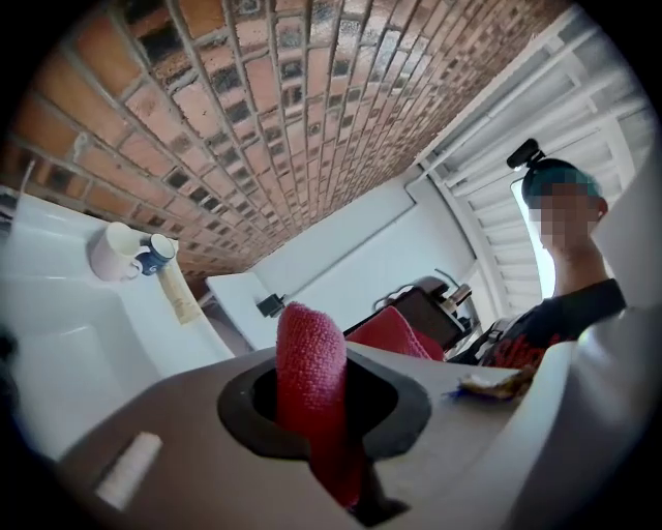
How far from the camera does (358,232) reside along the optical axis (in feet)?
4.535

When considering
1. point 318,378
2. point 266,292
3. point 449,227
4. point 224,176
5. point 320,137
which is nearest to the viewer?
point 318,378

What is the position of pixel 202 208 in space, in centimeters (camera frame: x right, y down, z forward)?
(-38.8, -16.4, 36.6)

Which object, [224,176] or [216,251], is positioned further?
[216,251]

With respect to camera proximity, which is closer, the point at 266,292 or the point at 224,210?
the point at 224,210

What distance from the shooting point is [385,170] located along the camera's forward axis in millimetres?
1090

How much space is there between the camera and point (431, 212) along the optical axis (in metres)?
1.495

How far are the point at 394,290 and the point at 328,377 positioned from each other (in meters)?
1.444

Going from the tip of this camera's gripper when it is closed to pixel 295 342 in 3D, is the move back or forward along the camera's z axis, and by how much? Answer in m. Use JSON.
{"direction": "back", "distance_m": 0.038}

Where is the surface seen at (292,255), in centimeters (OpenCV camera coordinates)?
(-35.0, -7.6, 128.7)

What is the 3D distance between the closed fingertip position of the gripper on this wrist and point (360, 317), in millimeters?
1308

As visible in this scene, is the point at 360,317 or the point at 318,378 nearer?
the point at 318,378

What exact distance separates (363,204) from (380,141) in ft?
2.552

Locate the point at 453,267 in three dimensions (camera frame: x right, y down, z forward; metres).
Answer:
(1.335, 0.038, 1.489)

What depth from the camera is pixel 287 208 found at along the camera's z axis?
749mm

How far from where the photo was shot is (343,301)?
131.7cm

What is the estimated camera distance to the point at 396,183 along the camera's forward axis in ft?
4.836

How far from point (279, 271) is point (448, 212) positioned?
1.924 meters

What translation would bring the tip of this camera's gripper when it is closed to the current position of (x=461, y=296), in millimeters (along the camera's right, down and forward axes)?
(136, -17, 34)

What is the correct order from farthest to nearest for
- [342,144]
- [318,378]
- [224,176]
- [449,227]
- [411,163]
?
[449,227]
[411,163]
[342,144]
[224,176]
[318,378]

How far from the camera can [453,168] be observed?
1343 millimetres

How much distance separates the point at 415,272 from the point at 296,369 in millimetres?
1580

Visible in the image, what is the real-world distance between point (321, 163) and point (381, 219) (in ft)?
3.277

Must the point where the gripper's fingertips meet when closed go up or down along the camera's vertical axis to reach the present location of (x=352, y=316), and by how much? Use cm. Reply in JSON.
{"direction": "down", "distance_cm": 40.3}

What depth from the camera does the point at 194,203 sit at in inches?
12.96

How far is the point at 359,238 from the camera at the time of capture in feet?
4.529

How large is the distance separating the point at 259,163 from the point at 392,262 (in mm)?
1301
